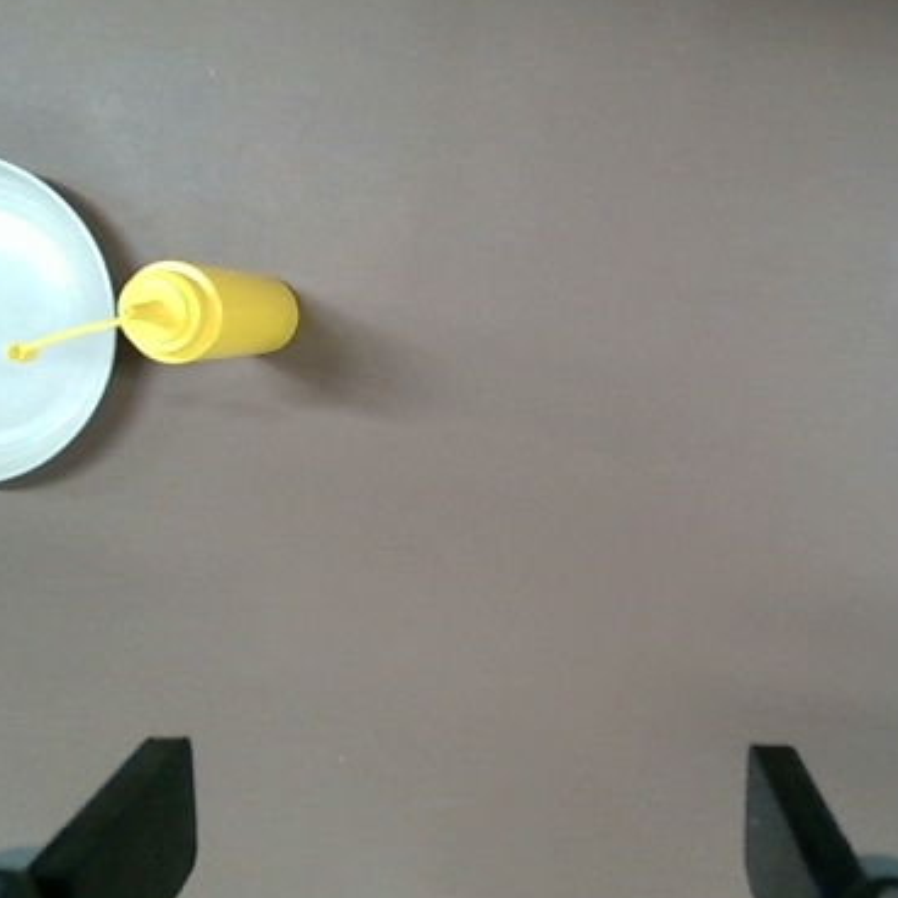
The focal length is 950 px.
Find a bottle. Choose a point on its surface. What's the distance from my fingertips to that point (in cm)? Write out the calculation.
Where the fingertips would meet: pixel (478, 765), depth ~ 16.4 cm
Bottle: pixel (211, 308), depth ~ 44.2 cm
Forward = object depth - fingertip depth = 44.2 - 16.4 = 27.8 cm
Right of the fingertips ~ -14.4 cm
Down from the fingertips ~ -11.3 cm
Distance = sqrt(forward**2 + right**2 + down**2) = sqrt(27.8**2 + (-14.4)**2 + (-11.3)**2) = 33.3 cm
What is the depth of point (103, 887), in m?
0.119
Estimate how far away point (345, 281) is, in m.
0.571
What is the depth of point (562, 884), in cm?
60.5
